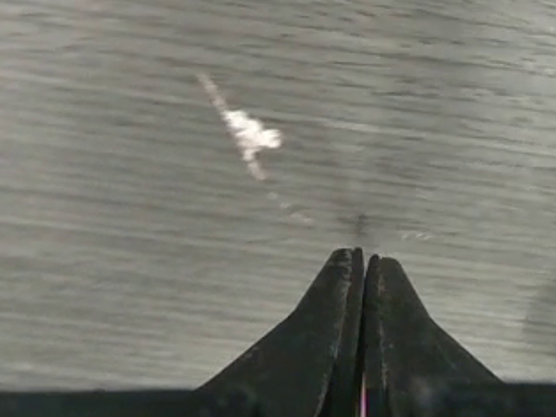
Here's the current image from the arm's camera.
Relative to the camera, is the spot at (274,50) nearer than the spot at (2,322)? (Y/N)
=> Y
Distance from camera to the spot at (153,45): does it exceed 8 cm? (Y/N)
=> Y
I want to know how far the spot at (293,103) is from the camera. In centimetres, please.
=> 14.5 cm
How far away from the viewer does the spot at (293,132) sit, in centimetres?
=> 14.8 cm
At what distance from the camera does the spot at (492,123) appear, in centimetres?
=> 14.4 cm
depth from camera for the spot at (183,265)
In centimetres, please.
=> 16.3 cm
